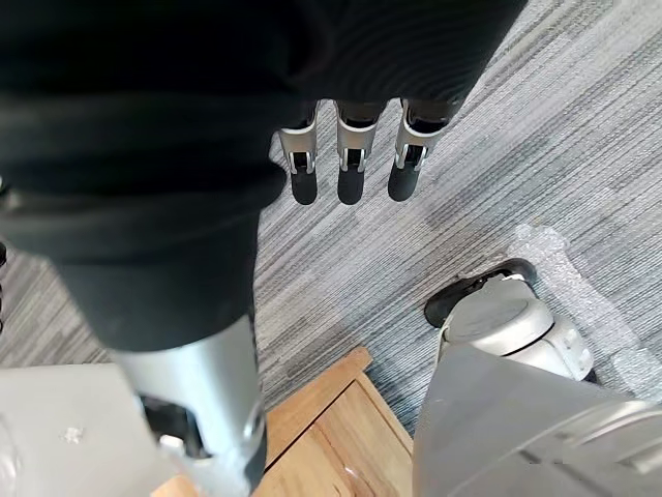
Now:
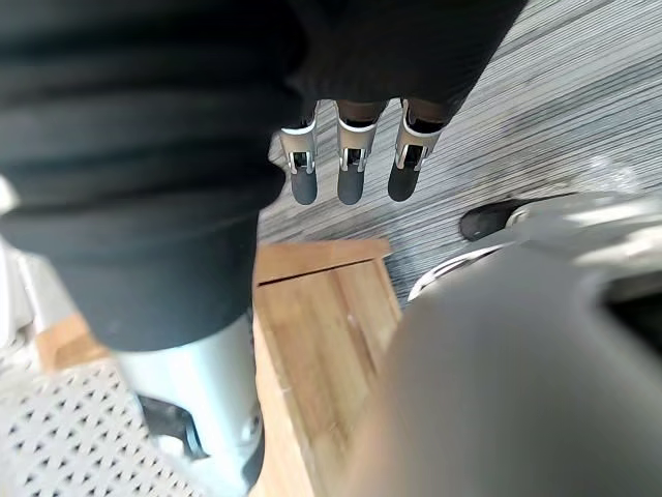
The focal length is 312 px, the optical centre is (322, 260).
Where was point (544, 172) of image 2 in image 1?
[480, 249]
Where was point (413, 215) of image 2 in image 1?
[381, 316]
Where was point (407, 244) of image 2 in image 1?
[384, 346]
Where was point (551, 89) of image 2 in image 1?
[456, 183]
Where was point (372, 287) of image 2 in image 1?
[363, 413]
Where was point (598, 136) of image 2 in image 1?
[511, 209]
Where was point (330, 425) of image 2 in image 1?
out of view
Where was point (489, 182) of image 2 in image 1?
[437, 270]
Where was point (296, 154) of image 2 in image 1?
on the gripper
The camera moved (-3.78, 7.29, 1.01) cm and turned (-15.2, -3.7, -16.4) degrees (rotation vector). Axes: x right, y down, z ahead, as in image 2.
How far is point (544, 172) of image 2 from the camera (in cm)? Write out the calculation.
Match in image 1: (480, 249)
Lens distortion: small
With the camera's turn undone = (480, 249) rotated by (15.2, 3.7, 16.4) degrees = (519, 215)
Parallax in y = 215 - 172 = 43 px
Pixels from centre = 215 - 260 = -45 px
Depth = (focal length * move down - pixels from centre * move ahead) / parallax = (312 * 7.29 - (-45) * 1.01) / 43 = (2274.48 - (-45.45)) / 43 = 2319.93 / 43 = 54.0 cm
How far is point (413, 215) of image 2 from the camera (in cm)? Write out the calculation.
Match in image 1: (381, 316)
Lens distortion: small
With the camera's turn undone = (381, 316) rotated by (15.2, 3.7, 16.4) degrees = (394, 251)
Parallax in y = 251 - 215 = 36 px
Pixels from centre = 251 - 260 = -9 px
Depth = (focal length * move down - pixels from centre * move ahead) / parallax = (312 * 7.29 - (-9) * 1.01) / 36 = (2274.48 - (-9.09)) / 36 = 2283.57 / 36 = 63.4 cm
